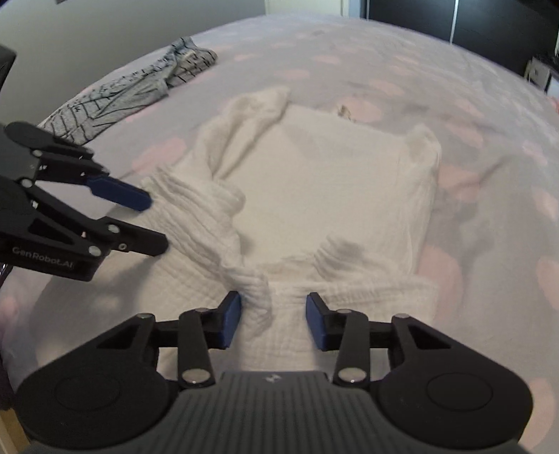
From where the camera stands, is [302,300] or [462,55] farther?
[462,55]

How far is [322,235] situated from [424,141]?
0.532 ft

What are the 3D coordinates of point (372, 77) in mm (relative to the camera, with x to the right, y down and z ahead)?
(185, -297, 444)

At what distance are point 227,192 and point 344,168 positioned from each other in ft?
0.48

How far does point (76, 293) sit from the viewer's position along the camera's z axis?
0.623 ft

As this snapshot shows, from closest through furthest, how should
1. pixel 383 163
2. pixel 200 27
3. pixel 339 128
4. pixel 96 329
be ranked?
pixel 96 329
pixel 383 163
pixel 339 128
pixel 200 27

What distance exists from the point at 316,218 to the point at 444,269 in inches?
4.83

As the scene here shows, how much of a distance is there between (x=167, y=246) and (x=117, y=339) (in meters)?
0.11

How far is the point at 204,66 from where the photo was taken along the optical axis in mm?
488

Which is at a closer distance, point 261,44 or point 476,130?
point 476,130

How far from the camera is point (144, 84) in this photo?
40.6 cm

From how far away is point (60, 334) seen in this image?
164mm

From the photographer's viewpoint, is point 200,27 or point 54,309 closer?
point 54,309

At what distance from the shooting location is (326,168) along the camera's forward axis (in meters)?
0.27

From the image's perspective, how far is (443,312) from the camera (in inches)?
6.75

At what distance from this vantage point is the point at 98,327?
169 mm

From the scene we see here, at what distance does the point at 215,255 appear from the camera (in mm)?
156

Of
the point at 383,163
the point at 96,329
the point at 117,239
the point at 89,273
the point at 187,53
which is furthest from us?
the point at 187,53

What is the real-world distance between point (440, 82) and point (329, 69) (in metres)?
0.27

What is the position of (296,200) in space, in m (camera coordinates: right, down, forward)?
(0.015, -0.024, 0.245)

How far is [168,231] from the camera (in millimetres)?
173

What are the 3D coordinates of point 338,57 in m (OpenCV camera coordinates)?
(0.140, -0.402, 0.528)

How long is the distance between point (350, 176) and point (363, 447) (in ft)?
0.83
